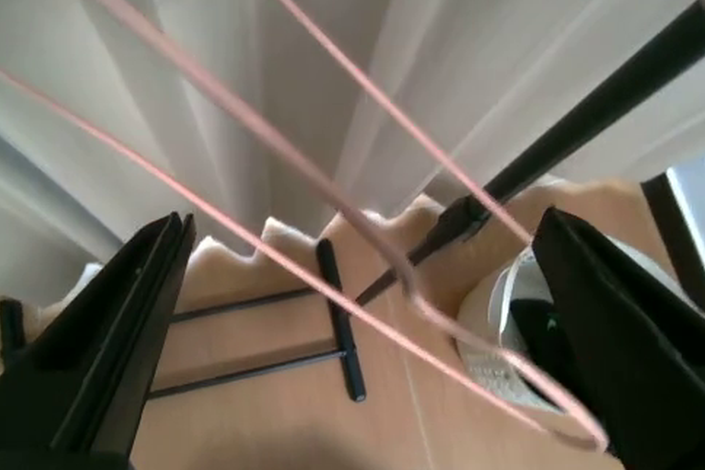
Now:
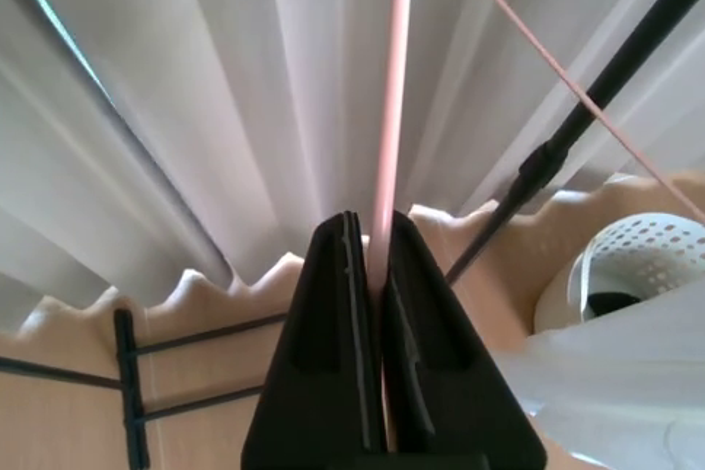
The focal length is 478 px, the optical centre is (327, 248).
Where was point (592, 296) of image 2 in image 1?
[515, 302]
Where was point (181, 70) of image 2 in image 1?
[29, 65]
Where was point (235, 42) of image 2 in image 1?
[106, 33]
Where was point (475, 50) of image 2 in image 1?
[409, 53]
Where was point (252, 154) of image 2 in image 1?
[148, 155]
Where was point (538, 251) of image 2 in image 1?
[466, 254]
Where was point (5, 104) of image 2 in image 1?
out of view
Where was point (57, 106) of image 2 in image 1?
out of view
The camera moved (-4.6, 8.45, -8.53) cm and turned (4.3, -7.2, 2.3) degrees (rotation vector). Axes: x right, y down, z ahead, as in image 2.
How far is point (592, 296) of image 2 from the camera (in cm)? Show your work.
Match in image 1: (515, 302)
Lens distortion: small
Without the rotation = (515, 302) rotated by (-4.3, 7.2, -2.3) degrees = (594, 334)
Disparity in y = 334 - 296 = 38 px
Pixels from centre = 334 - 248 = 86 px
Depth = (focal length * move down - pixels from centre * move ahead) / disparity = (478 * 8.45 - 86 * (-8.53)) / 38 = (4039.1 - (-733.58)) / 38 = 4772.68 / 38 = 125.6 cm
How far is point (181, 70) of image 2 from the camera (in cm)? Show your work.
Match in image 1: (29, 65)
Lens distortion: small
Without the rotation = (29, 65) rotated by (-4.3, 7.2, -2.3) degrees = (107, 125)
Disparity in x = 107 - 181 = -74 px
Pixels from centre = 107 - 327 = -220 px
Depth = (focal length * move right - pixels from centre * move ahead) / disparity = (478 * (-4.6) - (-220) * (-8.53)) / (-74) = (-2198.8 - 1876.6) / (-74) = -4075.4 / (-74) = 55.1 cm
